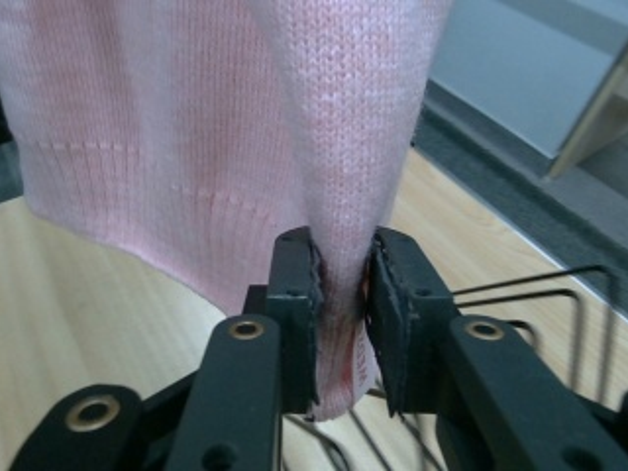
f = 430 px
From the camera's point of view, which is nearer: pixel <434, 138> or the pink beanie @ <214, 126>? The pink beanie @ <214, 126>.
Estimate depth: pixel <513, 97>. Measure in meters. ~1.37 metres.
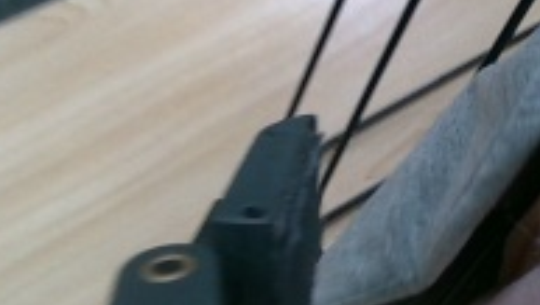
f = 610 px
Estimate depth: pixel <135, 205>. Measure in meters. ~0.27 metres.
